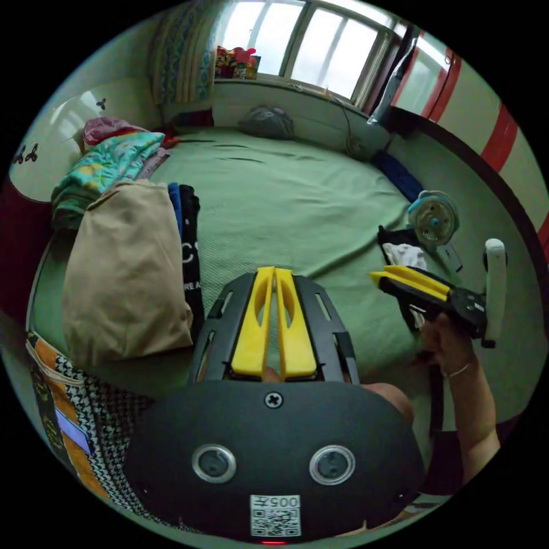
| deeper of the spot at pixel x=187, y=213 and the spot at pixel x=232, y=233 | the spot at pixel x=232, y=233 |
| distance from camera to the spot at pixel x=306, y=262 | 39.8 cm |
| lens-to-spot at pixel x=319, y=265 distance | 39.5 cm |
| the spot at pixel x=401, y=229 z-depth | 57.1 cm |
